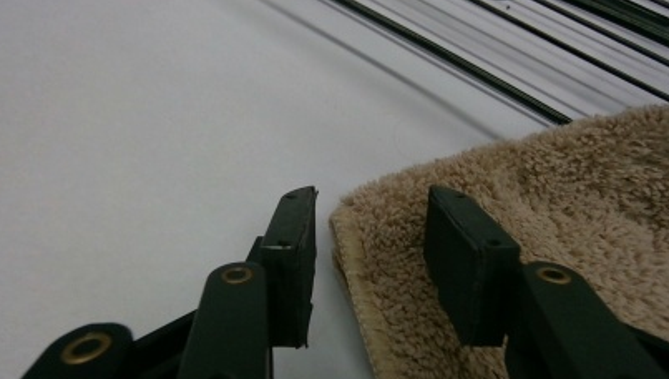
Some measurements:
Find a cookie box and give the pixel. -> No cookie box in this image.
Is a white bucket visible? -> Nope.
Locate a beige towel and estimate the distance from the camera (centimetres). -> 570,208, 10.8 centimetres
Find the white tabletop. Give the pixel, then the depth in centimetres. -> 136,115, 14.8 centimetres
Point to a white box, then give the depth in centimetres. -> Not visible.
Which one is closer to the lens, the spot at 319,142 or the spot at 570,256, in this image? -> The spot at 570,256.
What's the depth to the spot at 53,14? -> Around 17.2 centimetres.
